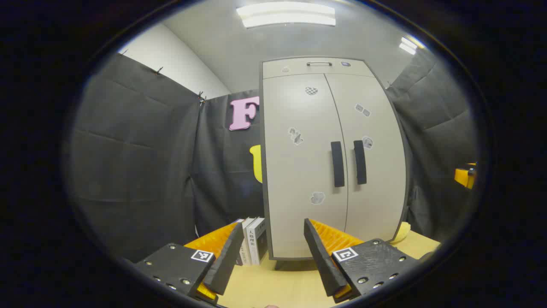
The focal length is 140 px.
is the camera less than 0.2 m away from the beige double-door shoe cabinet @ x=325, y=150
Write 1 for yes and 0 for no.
0
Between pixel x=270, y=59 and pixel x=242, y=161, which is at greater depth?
pixel x=242, y=161
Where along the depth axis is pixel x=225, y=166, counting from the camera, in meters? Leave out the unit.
1.010
